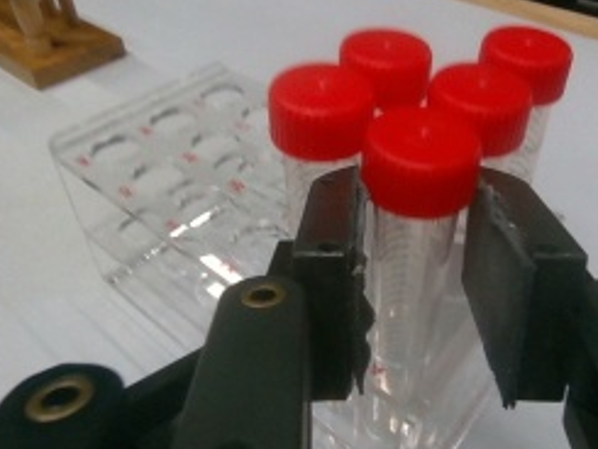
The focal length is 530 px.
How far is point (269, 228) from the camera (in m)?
0.155
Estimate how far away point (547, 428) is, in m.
0.182
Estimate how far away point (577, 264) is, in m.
0.070
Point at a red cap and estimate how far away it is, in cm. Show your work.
Pixel: (423, 150)
Edges: (361, 156), (476, 169)
Size in the image = √((476 - 361)² + (169 - 156)²) = 116 px
Physical size ≈ 1.7 cm
Depth = focal length × physical size / size in the image = 530 × 1.7 / 116 = 7.8 cm
